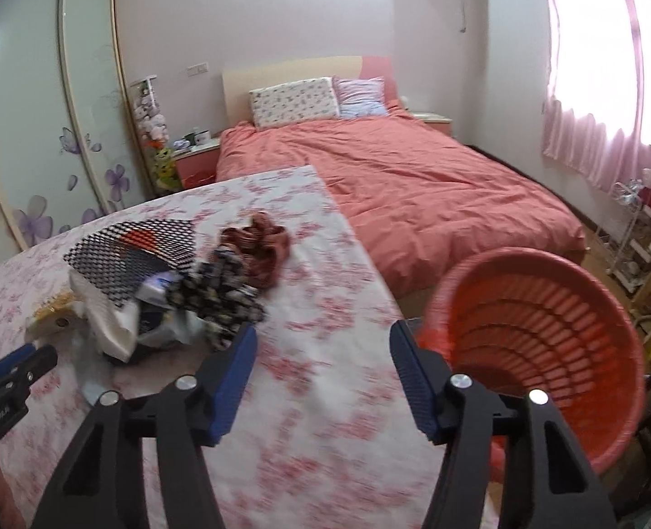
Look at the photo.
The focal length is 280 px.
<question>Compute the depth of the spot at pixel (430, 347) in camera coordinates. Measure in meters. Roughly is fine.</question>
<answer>about 0.21 meters</answer>
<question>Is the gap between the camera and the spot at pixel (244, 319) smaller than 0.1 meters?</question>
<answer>no</answer>
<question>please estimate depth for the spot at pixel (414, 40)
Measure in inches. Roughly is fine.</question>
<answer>about 77 inches</answer>
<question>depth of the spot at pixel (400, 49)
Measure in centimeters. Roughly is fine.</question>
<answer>about 201 centimeters</answer>
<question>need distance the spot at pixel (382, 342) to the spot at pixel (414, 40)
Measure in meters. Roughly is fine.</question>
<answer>about 2.97 meters</answer>
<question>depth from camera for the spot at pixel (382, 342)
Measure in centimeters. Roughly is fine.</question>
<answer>about 21 centimeters</answer>
